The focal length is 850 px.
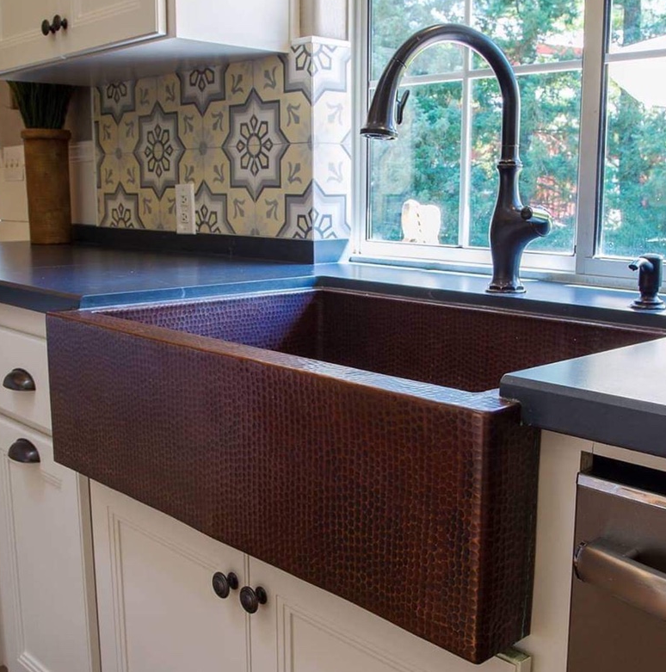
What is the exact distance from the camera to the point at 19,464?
4.91 ft

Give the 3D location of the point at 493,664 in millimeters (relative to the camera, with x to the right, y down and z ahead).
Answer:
(139, 284, 740)

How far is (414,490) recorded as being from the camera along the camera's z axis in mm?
702

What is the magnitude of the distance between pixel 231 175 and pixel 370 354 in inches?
28.2

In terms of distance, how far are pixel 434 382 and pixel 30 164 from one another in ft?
5.26

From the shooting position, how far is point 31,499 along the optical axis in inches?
58.2

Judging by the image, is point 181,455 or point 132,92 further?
point 132,92

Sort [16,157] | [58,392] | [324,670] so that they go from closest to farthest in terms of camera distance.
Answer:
[324,670] → [58,392] → [16,157]

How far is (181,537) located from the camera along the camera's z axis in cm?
110

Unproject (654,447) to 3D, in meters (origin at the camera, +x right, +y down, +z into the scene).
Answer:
(0.23, 0.08, 0.61)

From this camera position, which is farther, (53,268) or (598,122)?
(53,268)

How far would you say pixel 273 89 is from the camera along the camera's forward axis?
1.85 m

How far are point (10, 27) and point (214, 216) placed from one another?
0.69m

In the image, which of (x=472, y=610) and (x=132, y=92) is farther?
(x=132, y=92)

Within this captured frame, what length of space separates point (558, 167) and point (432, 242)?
33 cm

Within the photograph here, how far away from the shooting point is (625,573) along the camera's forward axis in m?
0.60

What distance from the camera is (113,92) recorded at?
236cm

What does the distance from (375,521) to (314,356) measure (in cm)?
85

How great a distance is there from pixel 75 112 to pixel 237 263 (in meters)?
1.05

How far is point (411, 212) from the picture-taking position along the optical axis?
5.85ft

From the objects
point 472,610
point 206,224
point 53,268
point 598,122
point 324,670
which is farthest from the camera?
point 206,224

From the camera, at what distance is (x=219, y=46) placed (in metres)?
1.71

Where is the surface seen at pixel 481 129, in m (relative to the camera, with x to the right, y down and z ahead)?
(0.28, -0.39, 1.63)
